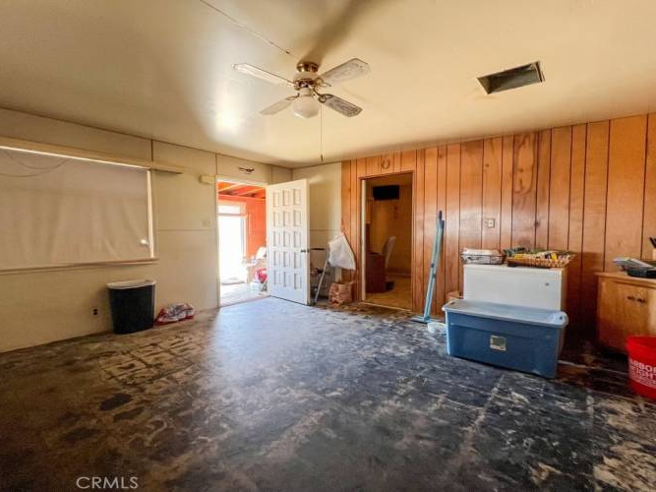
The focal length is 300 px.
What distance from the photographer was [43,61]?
6.90 ft

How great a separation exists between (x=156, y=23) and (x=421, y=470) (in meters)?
2.86

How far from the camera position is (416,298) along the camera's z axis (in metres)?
4.52

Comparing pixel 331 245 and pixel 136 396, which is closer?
pixel 136 396

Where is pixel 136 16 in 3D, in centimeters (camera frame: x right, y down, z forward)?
(-108, -129, 165)

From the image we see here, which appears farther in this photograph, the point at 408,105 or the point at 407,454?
the point at 408,105

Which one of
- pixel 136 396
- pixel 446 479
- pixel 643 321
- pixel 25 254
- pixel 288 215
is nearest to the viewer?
pixel 446 479

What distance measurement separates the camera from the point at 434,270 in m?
3.99

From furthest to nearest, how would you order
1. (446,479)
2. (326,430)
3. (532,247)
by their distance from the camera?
(532,247), (326,430), (446,479)

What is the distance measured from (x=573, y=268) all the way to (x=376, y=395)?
291 cm

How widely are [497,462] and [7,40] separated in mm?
3837

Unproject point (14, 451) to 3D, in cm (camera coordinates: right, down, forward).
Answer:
(-176, 115, 165)

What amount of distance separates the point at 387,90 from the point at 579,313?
3.30 metres

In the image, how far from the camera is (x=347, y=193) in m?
5.24

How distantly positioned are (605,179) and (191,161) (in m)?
5.21

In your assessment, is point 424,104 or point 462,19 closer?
point 462,19

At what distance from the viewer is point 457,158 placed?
13.5 ft

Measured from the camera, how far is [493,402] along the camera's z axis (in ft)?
6.96

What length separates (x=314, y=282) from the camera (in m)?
5.56

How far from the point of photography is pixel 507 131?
3634 mm

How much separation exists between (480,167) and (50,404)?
16.1ft

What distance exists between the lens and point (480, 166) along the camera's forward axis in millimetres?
3947

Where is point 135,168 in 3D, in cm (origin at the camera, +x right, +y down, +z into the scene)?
(-253, -101, 387)
